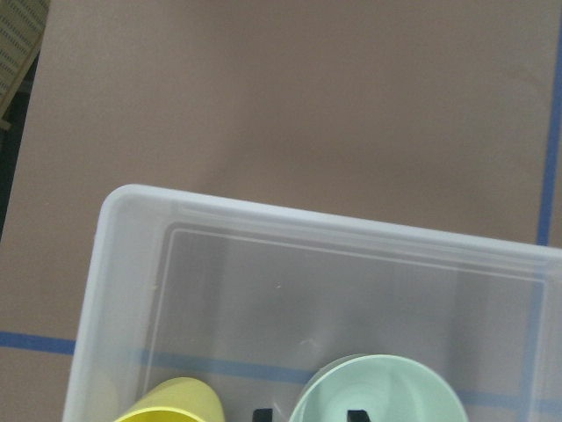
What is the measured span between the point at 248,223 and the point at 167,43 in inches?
5.88

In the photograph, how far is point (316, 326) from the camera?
0.986 feet

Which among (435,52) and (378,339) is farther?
(435,52)

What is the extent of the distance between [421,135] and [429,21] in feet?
0.307

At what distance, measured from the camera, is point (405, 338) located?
12.01 inches

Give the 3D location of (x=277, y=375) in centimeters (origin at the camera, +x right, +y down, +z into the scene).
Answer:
(-0.3, 11.8, 29.6)

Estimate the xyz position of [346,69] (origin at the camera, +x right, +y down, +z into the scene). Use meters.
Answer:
(0.050, -0.112, 0.317)

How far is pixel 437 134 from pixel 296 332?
0.187 metres

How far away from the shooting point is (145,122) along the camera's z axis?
0.302 metres

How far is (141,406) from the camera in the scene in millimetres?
226

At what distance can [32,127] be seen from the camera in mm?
295

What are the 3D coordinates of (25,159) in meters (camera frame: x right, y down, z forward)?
(-0.184, -0.039, 0.293)

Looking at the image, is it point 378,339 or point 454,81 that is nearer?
point 378,339

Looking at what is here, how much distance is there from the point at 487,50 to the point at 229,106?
21.2 centimetres

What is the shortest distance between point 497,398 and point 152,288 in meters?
0.270

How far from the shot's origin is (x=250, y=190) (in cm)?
30.4

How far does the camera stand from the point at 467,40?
0.327m

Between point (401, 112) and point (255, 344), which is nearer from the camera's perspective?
point (255, 344)

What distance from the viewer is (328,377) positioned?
0.973 feet

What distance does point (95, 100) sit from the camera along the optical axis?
30.0 centimetres

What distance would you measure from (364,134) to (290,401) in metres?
0.205
